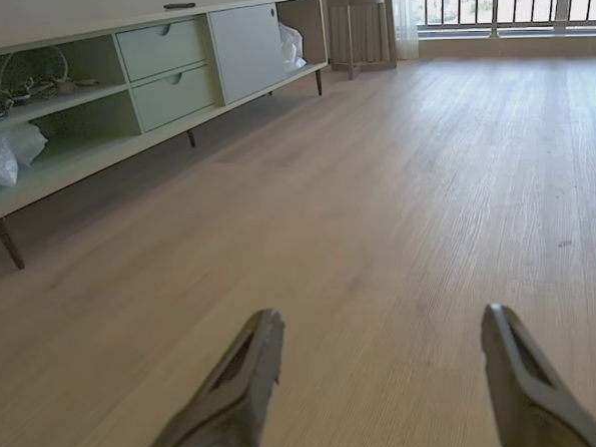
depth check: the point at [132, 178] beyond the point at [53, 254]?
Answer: Yes.
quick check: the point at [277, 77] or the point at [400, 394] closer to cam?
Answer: The point at [400, 394].
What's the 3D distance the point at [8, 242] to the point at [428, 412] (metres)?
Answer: 1.08 meters.
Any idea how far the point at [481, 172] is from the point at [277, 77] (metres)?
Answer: 1.10 meters.
